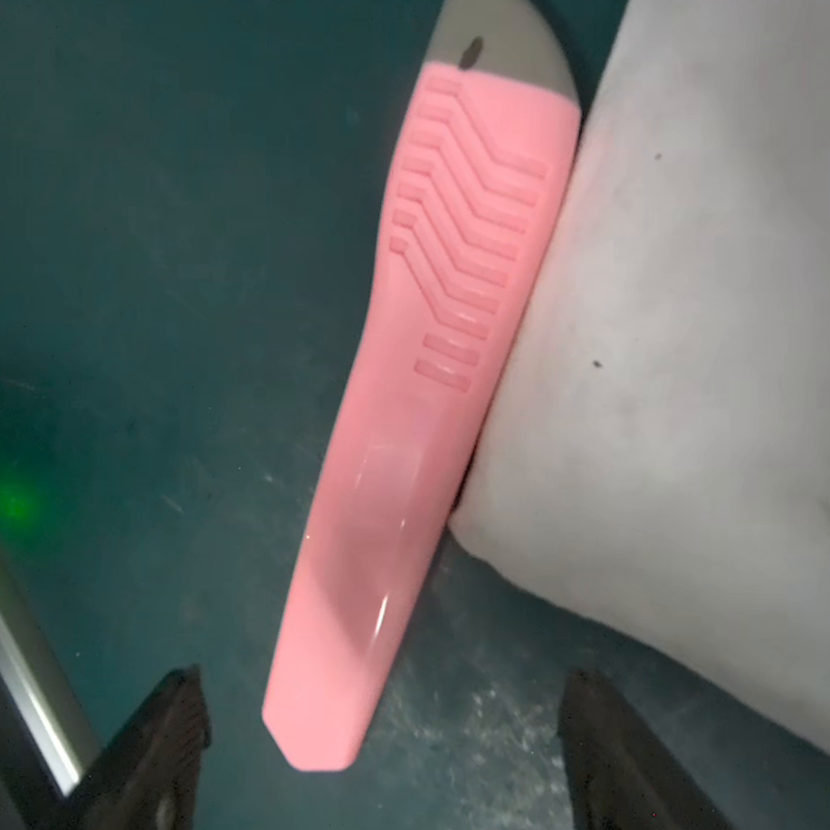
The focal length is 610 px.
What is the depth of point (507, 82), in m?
0.112
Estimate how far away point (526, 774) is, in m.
0.126
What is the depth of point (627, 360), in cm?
11.2
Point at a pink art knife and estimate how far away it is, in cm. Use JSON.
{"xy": [424, 394], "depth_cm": 12.0}
